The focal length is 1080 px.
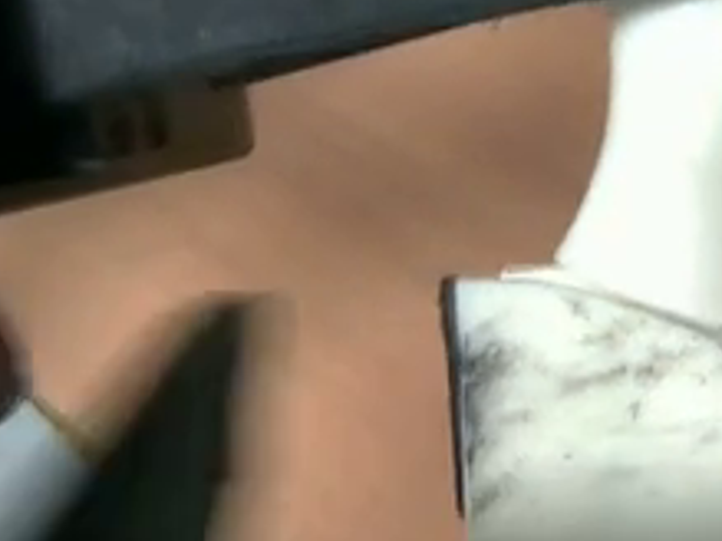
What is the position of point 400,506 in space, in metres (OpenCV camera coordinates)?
(0.018, 0.104, 0.470)

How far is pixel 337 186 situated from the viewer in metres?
0.633

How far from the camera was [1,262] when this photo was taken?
0.678m

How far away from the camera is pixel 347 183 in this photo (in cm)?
63.3

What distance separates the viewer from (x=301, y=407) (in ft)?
1.727

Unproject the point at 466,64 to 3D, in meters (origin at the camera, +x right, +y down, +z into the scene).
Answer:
(0.068, -0.128, 0.678)

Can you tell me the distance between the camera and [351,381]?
52.9 cm

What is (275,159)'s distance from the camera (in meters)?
0.666

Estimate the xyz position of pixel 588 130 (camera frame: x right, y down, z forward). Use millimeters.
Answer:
(129, -79, 601)

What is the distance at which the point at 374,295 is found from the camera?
565 mm

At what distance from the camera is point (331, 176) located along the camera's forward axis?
25.29 inches

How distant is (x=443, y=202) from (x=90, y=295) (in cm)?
20.7

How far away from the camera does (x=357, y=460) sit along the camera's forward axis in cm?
49.5
